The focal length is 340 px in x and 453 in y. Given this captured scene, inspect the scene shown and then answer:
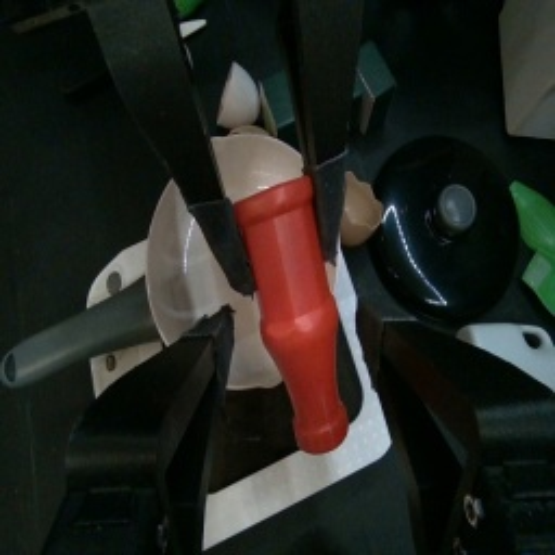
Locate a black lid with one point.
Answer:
(445, 209)

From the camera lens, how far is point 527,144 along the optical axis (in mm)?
287
